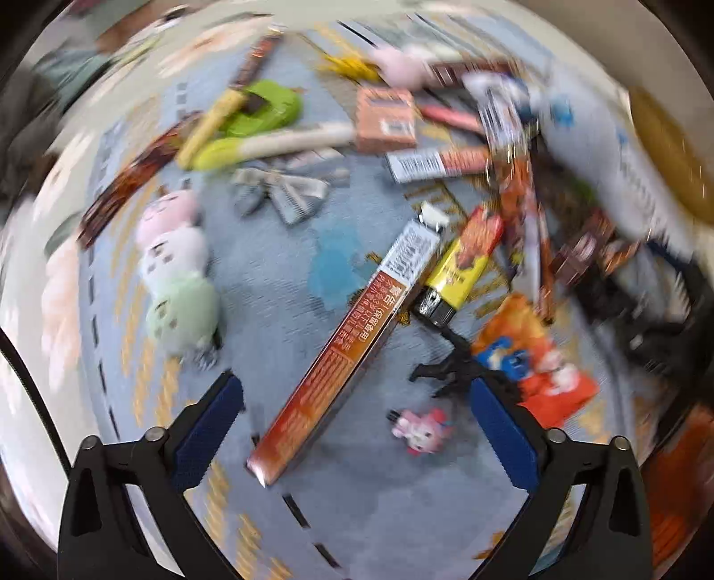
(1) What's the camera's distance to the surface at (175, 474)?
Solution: 5.0 cm
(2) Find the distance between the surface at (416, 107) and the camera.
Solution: 16.4 cm
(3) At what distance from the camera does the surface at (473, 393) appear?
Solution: 10.0 cm
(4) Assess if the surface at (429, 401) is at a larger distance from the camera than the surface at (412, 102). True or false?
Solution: false
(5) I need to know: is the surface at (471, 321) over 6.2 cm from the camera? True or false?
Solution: true
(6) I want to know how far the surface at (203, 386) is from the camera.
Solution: 14.0 cm
